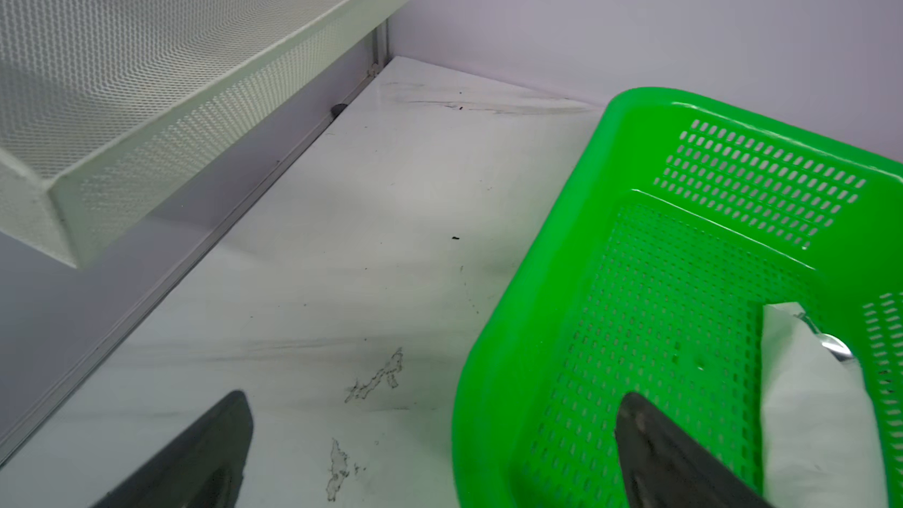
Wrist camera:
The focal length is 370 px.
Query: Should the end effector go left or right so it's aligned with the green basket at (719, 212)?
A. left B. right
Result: B
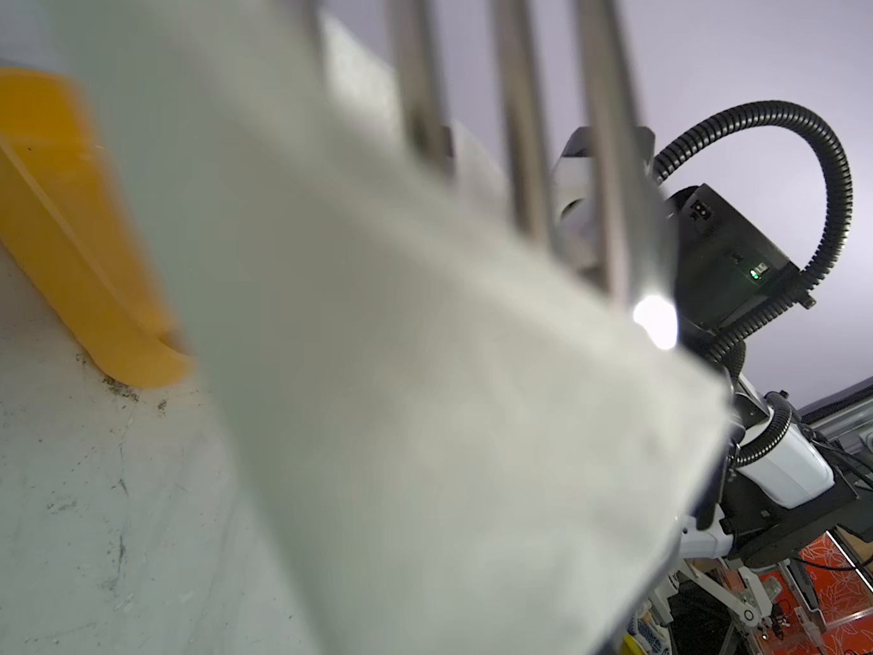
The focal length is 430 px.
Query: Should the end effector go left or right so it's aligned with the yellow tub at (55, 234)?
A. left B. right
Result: A
